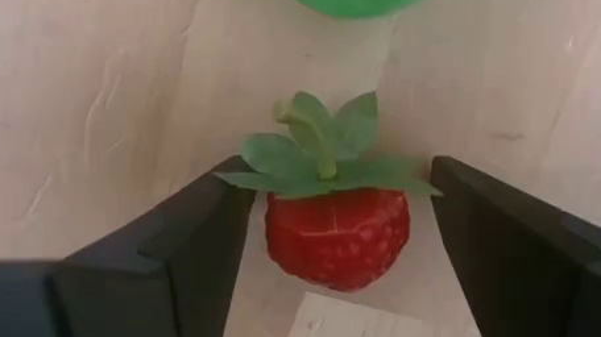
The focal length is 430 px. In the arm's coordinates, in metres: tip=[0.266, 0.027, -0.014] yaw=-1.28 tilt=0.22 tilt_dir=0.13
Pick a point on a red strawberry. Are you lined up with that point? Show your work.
Red strawberry: pixel (336, 233)
Spot straight below the gripper: (334, 184)
Error right in the picture ≈ -0.002 m
Error up in the picture ≈ -0.005 m
Picture right, in the arm's axes = (cos(yaw), sin(yaw)) = (cos(-1.28), sin(-1.28)) = (0.287, -0.958)
Picture up, in the arm's axes = (-sin(yaw), cos(yaw)) = (0.958, 0.287)
Move = error right × picture right + error up × picture up = -0.002 × (0.287, -0.958) + (-0.005) × (0.958, 0.287) = (-0.005, 0.000) m
Goal = tip + move = (0.266, 0.027) + (-0.005, 0.000) = (0.261, 0.027) m
Length of the move = √((-0.005)² + 0.000²) = 0.005 m
Lined up (within 0.02 m)? 0.005 < 0.02, so yes
